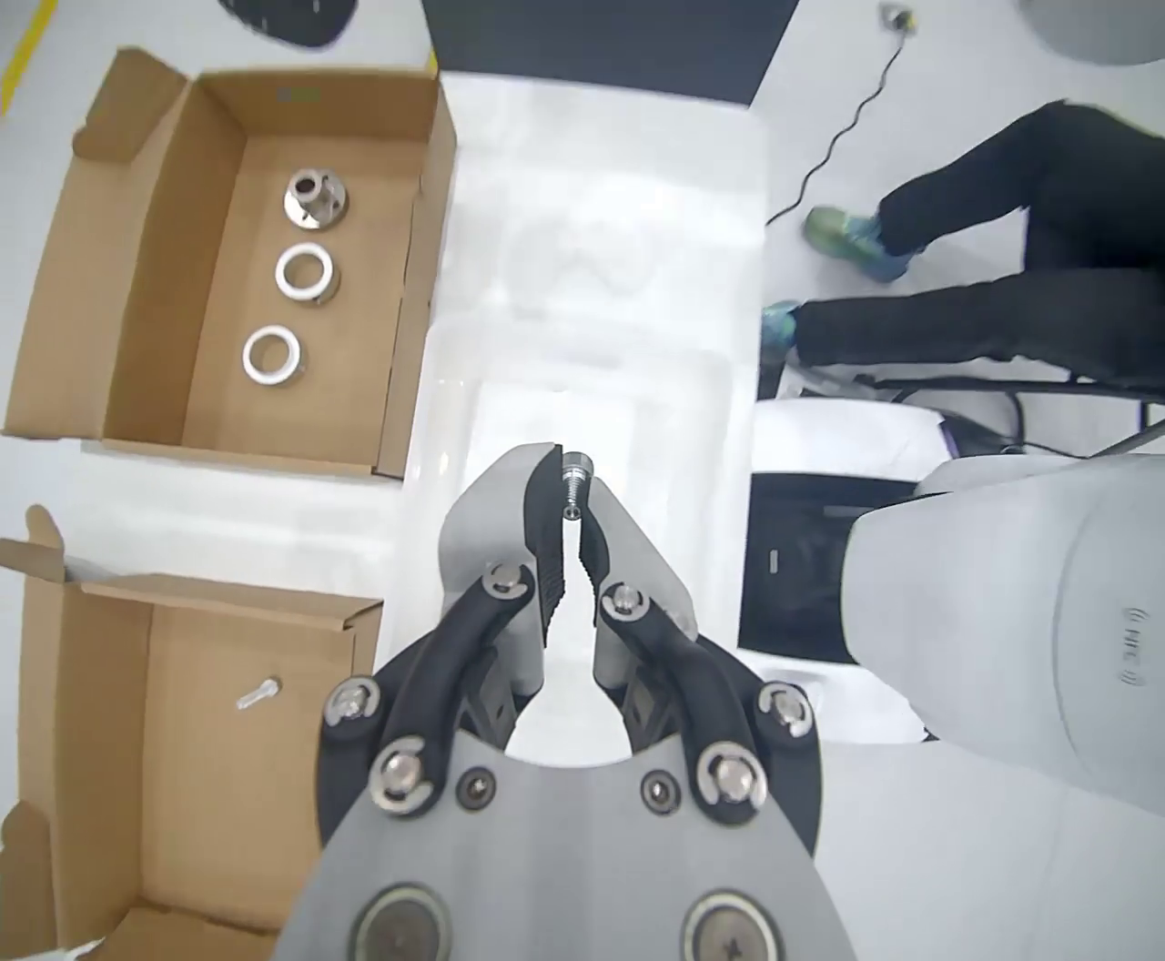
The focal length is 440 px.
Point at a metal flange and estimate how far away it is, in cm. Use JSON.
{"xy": [315, 199], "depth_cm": 35.6}
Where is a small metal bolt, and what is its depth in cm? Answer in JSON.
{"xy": [575, 482], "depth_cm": 13.4}
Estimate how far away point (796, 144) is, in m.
1.15
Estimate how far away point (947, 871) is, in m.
0.96
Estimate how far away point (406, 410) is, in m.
0.34
